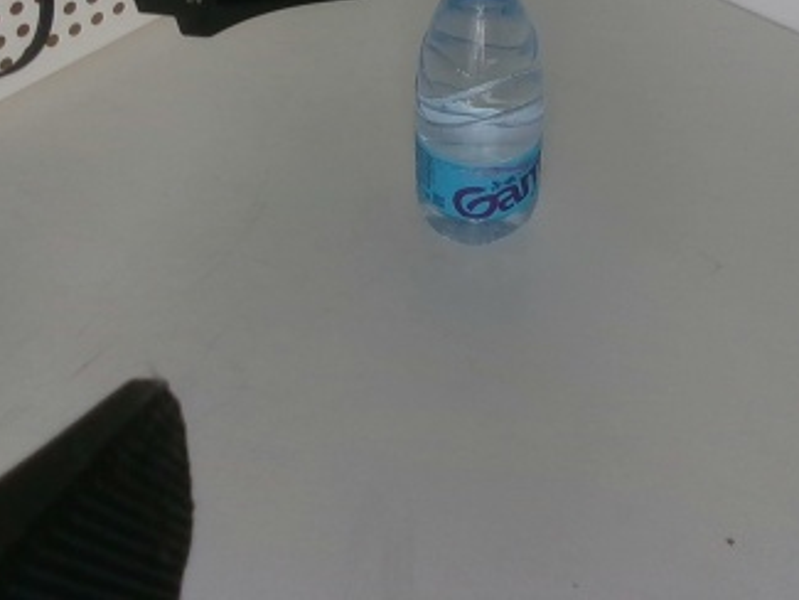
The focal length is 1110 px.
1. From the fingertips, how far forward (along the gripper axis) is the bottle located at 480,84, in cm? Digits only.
39.2
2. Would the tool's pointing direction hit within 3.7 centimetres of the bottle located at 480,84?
no
